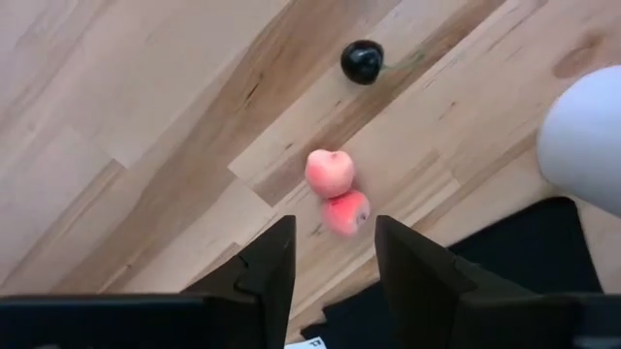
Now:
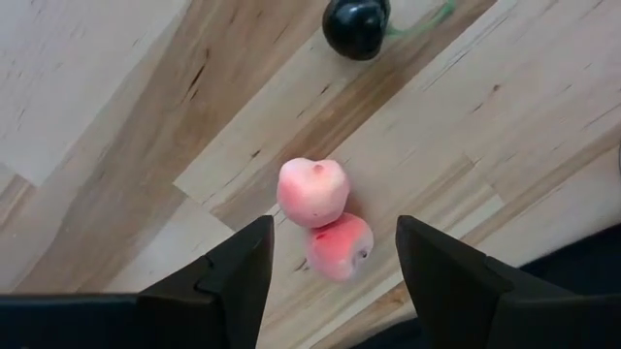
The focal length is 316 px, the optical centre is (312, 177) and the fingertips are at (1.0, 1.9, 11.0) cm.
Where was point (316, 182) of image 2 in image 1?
[333, 166]
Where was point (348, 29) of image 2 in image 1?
[357, 65]
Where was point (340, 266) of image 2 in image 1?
[348, 224]
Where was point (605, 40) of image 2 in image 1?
[523, 73]
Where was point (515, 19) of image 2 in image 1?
[465, 60]
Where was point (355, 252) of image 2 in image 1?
[358, 215]
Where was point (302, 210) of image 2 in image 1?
[322, 186]
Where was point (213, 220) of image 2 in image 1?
[254, 195]
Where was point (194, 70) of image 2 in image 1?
[251, 86]
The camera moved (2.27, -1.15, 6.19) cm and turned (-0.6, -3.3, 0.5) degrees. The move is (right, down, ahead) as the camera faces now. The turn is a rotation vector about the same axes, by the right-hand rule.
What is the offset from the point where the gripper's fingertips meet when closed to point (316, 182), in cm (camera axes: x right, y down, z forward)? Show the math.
In image 1: (333, 166)
Lens distortion: small
With the camera's turn undone = (333, 166) rotated by (0.6, 3.3, -0.5) degrees = (351, 162)
Disparity in x = 351 - 316 = 35 px
Pixels from centre = 351 - 312 = 39 px
Depth = (focal length × move right - pixels from centre × move ahead) / disparity = (316 × 2.27 - 39 × 6.19) / 35 = (717.32 - 241.41) / 35 = 475.91 / 35 = 13.6 cm
Right of the camera = (x - centre x) × depth / focal length = (316 - 312) × 13.6 / 316 = 0.2 cm
Down from the camera = (y - centre y) × depth / focal length = (182 - 177) × 13.6 / 316 = 0.2 cm
Offset = (right, down, depth) - fingertips = (0.2, 0.2, 13.6) - (1.0, 1.9, 11.0) = (-0.8, -1.7, 2.6) cm
Between the fingers? no
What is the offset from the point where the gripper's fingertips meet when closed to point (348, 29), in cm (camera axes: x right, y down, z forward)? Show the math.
In image 1: (357, 65)
Lens distortion: small
With the camera's turn undone = (357, 65) rotated by (0.6, 3.3, -0.5) degrees = (375, 60)
Disparity in y = 60 - 29 = 31 px
Pixels from centre = 60 - 177 = -117 px
Depth = (focal length × move down - pixels from centre × move ahead) / disparity = (316 × (-1.15) - (-117) × 6.19) / 31 = (-363.4 - (-724.23)) / 31 = 360.83 / 31 = 11.6 cm
Right of the camera = (x - centre x) × depth / focal length = (348 - 312) × 11.6 / 316 = 1.3 cm
Down from the camera = (y - centre y) × depth / focal length = (29 - 177) × 11.6 / 316 = -5.4 cm
Offset = (right, down, depth) - fingertips = (1.3, -5.4, 11.6) - (1.0, 1.9, 11.0) = (0.3, -7.3, 0.6) cm
Between the fingers? no
